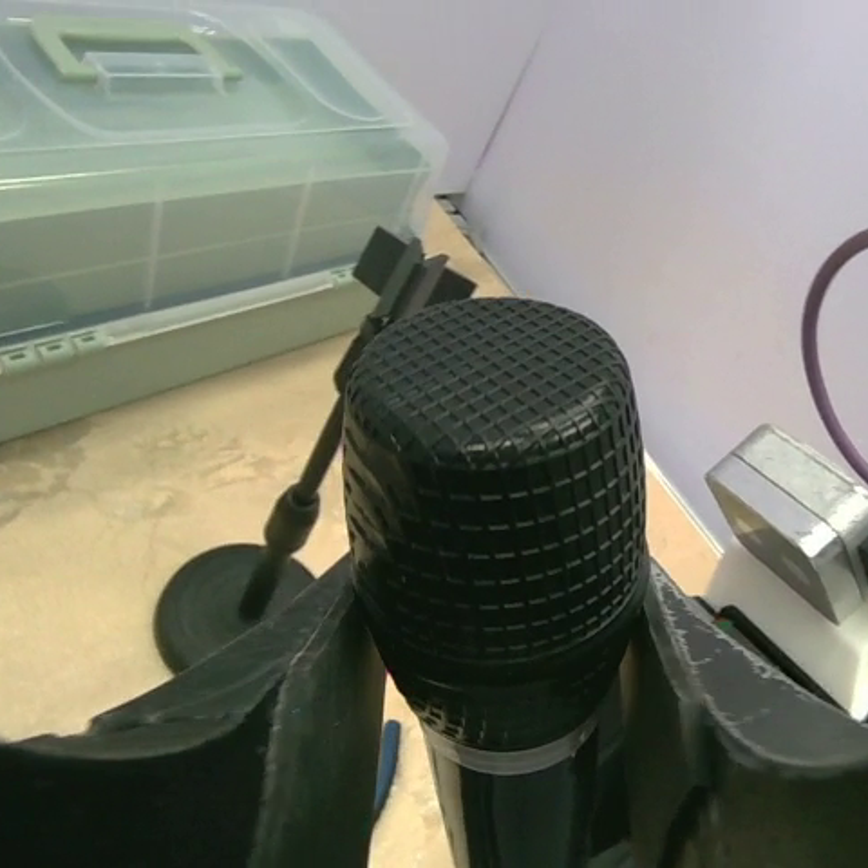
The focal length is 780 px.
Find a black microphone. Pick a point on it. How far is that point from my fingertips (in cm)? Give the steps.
Where the fingertips would meet: at (512, 566), depth ≈ 14.8 cm
Black microphone: at (494, 469), depth ≈ 9.2 cm
Forward = object depth - fingertip depth = 9.2 - 14.8 = -5.6 cm
Right of the fingertips ≈ 0.1 cm
Down from the fingertips ≈ -2.1 cm
Distance = √(forward² + right² + down²) = √((-5.6)² + 0.1² + (-2.1)²) = 6.0 cm
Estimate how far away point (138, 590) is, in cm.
49.7
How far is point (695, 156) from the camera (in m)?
0.787
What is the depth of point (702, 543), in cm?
80.0
